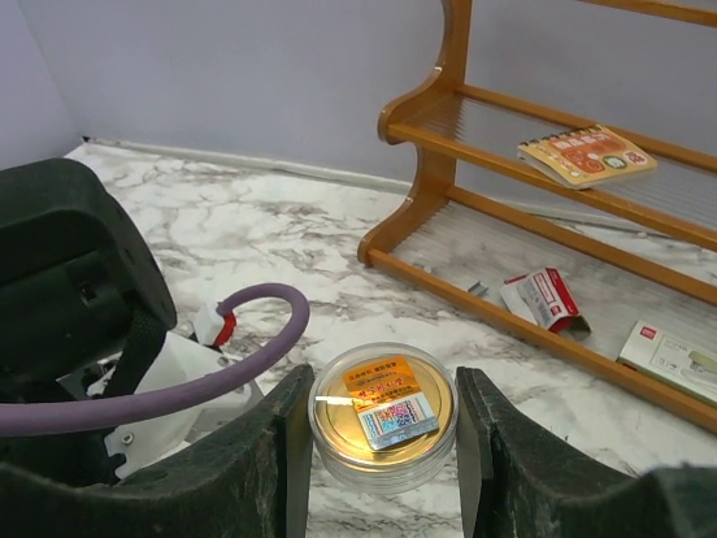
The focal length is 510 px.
| the orange label at x=381, y=382 → the lid at x=335, y=419 length | 1.6 cm |
| camera range to the wooden rack at x=425, y=117 | 53.4 cm |
| sensor-to-orange label distance | 13.9 cm |
| the orange label width, estimated | 1.8 cm |
